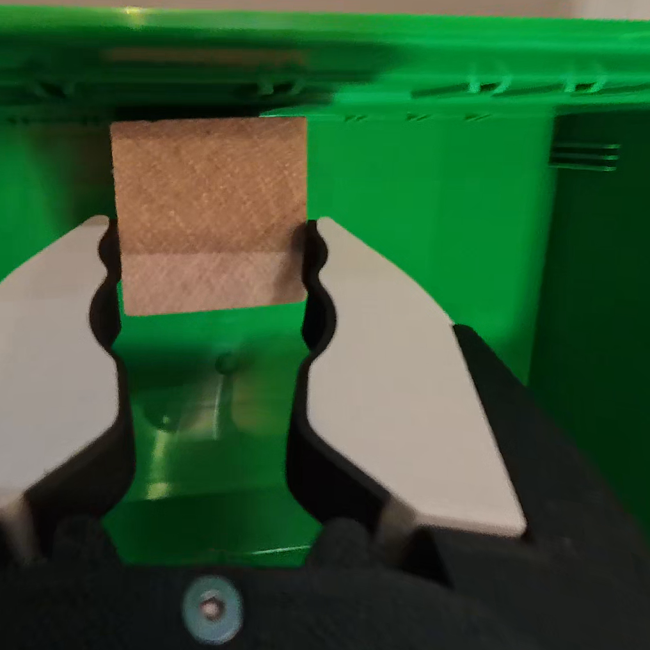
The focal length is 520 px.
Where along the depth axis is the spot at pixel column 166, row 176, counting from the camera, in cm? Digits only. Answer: 11.9
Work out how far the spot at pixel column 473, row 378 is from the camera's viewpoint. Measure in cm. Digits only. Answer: 9.1
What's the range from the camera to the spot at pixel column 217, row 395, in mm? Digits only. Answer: 207
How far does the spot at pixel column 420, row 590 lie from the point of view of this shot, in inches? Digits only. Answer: 2.4
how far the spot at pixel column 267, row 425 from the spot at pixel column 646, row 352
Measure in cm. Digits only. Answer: 13.5
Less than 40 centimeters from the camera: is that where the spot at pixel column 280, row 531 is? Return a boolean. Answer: True
